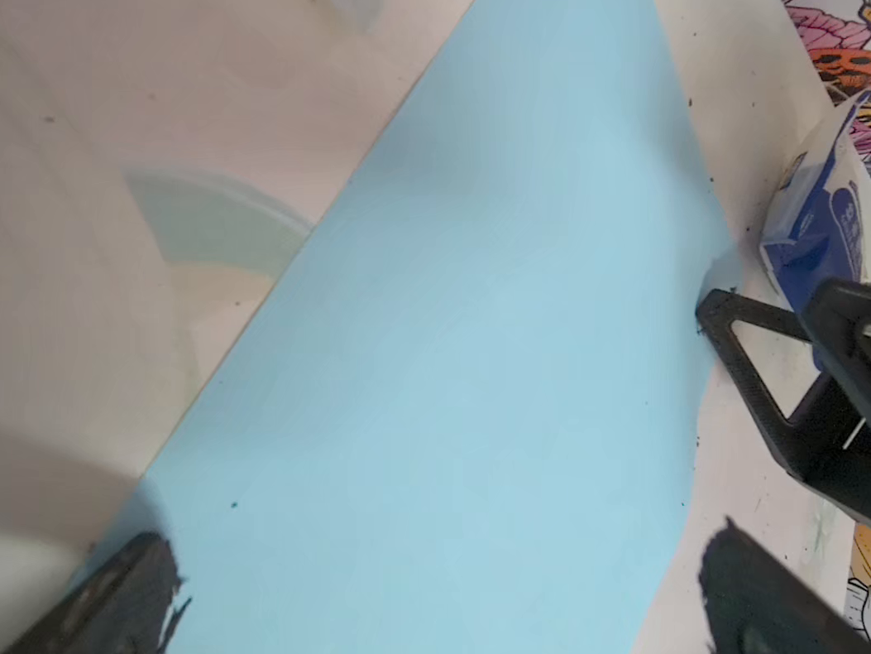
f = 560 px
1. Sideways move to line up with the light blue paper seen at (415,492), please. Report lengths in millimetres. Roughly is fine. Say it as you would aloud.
eight millimetres to the left
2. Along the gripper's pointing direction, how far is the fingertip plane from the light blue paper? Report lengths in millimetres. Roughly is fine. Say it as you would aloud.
thirty-six millimetres
